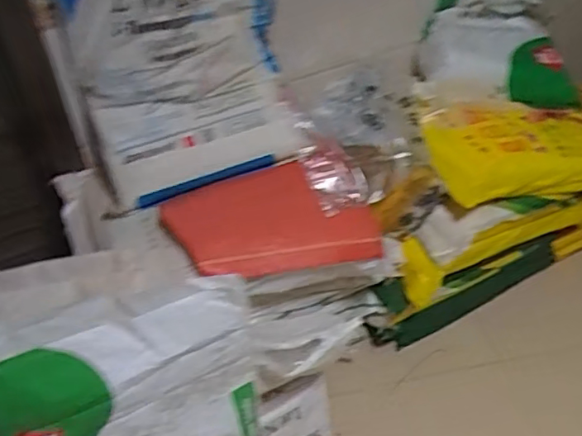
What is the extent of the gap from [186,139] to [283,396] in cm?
64.6

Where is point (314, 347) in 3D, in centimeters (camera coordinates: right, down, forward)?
(4.9, 26.8, 119.1)

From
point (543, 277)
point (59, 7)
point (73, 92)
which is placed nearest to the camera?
point (59, 7)

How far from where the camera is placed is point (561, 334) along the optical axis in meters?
1.73

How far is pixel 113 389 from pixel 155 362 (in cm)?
7.7

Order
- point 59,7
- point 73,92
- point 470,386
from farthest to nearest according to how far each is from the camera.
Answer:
point 470,386 > point 73,92 > point 59,7

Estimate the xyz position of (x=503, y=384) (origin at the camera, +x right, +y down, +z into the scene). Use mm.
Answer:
(600, 471, 1626)

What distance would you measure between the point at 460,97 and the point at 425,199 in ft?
1.04

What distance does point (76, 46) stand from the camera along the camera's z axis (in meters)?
1.19

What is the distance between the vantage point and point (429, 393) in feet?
5.34

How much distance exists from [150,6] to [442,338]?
122.5 cm

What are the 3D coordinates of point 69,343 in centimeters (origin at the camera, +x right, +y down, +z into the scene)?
(-35.4, 20.1, 91.8)

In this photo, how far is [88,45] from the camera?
46.70 inches

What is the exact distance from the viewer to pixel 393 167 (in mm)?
1338

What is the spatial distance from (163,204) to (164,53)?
0.32 m

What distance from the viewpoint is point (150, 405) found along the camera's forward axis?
1.00m

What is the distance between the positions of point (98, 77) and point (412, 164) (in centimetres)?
72.2

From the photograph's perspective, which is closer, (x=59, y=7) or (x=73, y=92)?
(x=59, y=7)

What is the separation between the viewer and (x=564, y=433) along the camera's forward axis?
1536mm

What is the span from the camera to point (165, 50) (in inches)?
46.03

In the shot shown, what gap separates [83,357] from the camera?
92.5 centimetres

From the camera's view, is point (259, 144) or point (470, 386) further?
point (470, 386)

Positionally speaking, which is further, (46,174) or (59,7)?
(46,174)
